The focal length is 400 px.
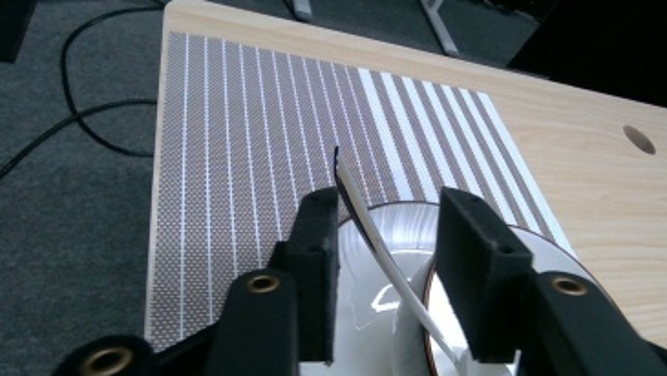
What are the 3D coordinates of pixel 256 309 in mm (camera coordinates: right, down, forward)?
(-12, 19, 61)

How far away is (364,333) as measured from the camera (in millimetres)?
192

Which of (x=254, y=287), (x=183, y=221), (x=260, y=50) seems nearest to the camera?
(x=254, y=287)

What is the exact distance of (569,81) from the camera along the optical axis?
164.9 cm

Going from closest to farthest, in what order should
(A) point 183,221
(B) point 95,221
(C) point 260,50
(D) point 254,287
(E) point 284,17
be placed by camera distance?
(D) point 254,287
(A) point 183,221
(C) point 260,50
(B) point 95,221
(E) point 284,17

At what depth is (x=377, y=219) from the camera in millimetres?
216

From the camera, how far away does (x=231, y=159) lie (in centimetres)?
24.5

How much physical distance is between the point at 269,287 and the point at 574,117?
493mm

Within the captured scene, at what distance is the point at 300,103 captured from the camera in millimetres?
297

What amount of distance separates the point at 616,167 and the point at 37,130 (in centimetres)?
110.7

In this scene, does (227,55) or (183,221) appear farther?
(227,55)

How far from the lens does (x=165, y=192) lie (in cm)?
21.8

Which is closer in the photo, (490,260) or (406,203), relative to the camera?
(490,260)

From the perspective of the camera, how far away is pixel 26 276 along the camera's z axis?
0.747 m

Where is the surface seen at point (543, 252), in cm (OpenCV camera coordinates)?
(10.1, 3.1, 18.4)

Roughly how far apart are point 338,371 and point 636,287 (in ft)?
0.919

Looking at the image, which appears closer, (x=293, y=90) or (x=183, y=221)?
(x=183, y=221)

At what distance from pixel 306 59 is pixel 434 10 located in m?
1.916

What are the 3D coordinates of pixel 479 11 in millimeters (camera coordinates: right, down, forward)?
(873, -1053, 2320)

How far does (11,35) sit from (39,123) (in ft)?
0.968

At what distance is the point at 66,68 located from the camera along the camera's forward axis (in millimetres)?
1048

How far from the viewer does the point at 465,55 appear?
1907 mm

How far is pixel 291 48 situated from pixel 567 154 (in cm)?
29.3
